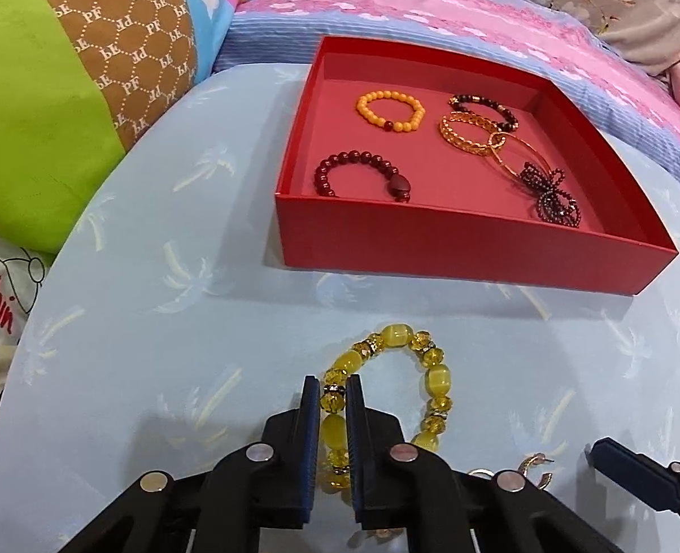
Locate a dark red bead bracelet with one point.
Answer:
(360,175)

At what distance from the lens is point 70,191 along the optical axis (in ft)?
0.608

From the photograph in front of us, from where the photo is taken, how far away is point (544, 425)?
0.435 feet

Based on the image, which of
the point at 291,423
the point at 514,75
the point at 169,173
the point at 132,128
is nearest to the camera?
the point at 291,423

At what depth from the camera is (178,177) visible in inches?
8.27

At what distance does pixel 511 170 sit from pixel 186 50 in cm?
31.1

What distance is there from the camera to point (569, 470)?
0.391 feet

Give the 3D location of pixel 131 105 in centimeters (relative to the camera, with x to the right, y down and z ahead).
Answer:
(-16.8, -14.3, 22.2)

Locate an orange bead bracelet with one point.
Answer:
(391,110)

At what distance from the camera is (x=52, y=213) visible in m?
0.174

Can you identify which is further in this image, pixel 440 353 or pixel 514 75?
pixel 514 75

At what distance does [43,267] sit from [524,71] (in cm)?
46.0

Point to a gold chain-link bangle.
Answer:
(470, 135)

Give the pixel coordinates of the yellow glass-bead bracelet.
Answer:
[391,400]

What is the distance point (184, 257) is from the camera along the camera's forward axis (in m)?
0.173

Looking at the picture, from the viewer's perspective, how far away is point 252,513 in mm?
59

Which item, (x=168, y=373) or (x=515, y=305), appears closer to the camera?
(x=168, y=373)

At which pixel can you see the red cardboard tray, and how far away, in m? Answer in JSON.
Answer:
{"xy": [473, 251], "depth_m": 0.154}

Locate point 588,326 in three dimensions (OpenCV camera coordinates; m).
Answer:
(0.145, 0.027, 0.163)

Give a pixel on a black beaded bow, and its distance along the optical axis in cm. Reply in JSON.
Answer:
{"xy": [549, 194], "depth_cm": 20.9}

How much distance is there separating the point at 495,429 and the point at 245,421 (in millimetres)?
108

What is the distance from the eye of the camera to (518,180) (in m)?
0.224

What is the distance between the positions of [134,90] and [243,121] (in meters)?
0.100
